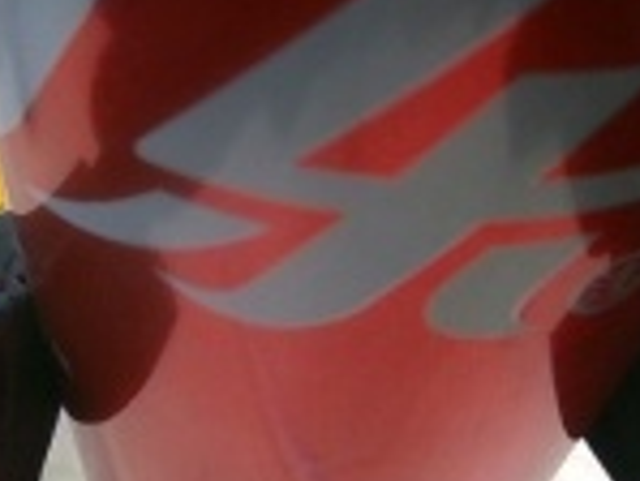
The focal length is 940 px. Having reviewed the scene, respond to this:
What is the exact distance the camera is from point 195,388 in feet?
0.22

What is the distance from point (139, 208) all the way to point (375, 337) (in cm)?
1.7

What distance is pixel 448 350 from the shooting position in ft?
0.20

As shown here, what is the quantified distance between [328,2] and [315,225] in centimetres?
1.5

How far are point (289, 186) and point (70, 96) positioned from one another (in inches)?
0.51

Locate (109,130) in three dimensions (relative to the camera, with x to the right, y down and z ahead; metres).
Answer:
(-0.012, -0.006, 0.051)

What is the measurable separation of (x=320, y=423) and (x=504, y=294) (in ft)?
0.06

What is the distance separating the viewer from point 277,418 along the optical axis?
6.8cm

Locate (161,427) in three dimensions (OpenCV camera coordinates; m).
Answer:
(-0.013, 0.015, 0.074)

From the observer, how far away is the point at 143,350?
67 mm

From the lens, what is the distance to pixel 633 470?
0.09 metres

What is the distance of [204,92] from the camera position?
0.153 feet

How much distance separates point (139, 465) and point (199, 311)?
0.03m

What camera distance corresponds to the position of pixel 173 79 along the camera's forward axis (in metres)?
0.05

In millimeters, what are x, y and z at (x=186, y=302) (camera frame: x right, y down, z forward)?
(-9, 4, 61)

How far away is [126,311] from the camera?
0.210ft

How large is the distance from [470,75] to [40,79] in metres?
0.02

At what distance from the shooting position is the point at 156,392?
70mm
